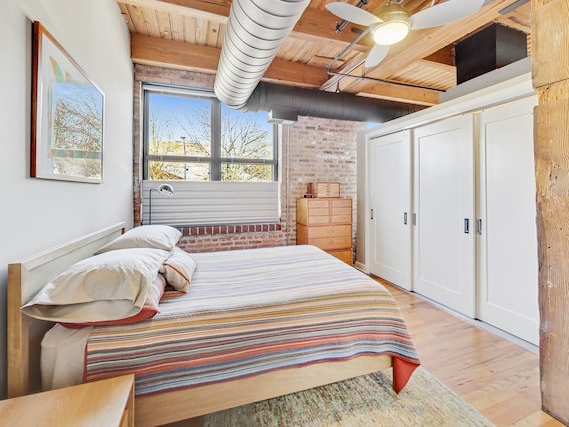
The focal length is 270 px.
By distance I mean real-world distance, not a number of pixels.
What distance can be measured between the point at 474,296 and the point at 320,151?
2900 mm

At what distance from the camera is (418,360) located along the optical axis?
1625 mm

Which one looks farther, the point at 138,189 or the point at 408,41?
the point at 138,189

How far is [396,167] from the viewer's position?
11.7 feet

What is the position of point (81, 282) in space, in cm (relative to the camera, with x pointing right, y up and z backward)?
(-91, -31, -121)

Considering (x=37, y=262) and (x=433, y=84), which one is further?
(x=433, y=84)

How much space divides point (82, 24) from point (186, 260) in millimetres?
1729

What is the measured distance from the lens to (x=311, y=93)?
3599 mm

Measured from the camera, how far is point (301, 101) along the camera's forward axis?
352 centimetres

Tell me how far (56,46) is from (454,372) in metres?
3.14

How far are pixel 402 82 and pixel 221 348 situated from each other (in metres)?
4.52

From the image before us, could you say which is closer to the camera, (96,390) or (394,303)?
(96,390)

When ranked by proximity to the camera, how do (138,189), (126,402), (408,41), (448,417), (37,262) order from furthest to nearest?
(138,189)
(408,41)
(448,417)
(37,262)
(126,402)

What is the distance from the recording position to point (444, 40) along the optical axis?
8.47 ft

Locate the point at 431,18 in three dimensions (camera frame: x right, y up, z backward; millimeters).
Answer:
(981, 1304, -1836)

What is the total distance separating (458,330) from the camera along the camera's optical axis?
2.49 m

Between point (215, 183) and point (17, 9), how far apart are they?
2.77 m

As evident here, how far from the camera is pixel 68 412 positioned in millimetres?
913

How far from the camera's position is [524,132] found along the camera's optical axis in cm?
223

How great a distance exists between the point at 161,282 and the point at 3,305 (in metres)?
0.64

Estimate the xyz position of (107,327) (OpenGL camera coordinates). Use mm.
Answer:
(-806, -518, -1233)

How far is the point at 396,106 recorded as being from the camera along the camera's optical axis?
4044 millimetres

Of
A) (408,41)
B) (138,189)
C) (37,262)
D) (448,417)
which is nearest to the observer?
(37,262)
